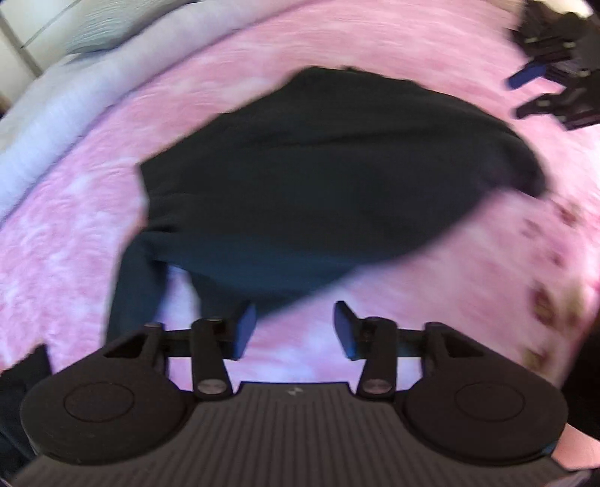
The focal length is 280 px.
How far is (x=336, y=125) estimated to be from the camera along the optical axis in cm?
29.4

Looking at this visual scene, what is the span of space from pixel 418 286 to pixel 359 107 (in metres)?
0.220

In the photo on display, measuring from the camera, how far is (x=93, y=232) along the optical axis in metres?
0.327

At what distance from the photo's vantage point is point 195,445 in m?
0.041

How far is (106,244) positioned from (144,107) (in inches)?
10.75

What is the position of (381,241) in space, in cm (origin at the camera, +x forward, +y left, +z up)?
(24.9, -7.5, 0.7)

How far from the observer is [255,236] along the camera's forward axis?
25.5 centimetres

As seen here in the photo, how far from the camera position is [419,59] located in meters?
0.376

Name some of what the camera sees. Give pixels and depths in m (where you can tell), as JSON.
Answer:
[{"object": "grey quilt", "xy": [75, 82]}, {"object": "pink bed", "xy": [469, 292], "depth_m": 0.228}]

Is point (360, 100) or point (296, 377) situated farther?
point (360, 100)

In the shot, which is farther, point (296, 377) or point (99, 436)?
point (296, 377)

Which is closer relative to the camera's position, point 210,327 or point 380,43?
point 210,327

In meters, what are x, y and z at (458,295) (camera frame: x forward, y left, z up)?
(0.229, -0.148, -0.043)

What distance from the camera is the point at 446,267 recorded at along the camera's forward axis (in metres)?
0.240

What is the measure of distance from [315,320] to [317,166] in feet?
0.486

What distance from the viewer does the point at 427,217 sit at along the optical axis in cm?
25.2

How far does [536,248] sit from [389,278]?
0.185 metres

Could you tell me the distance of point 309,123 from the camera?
302 millimetres
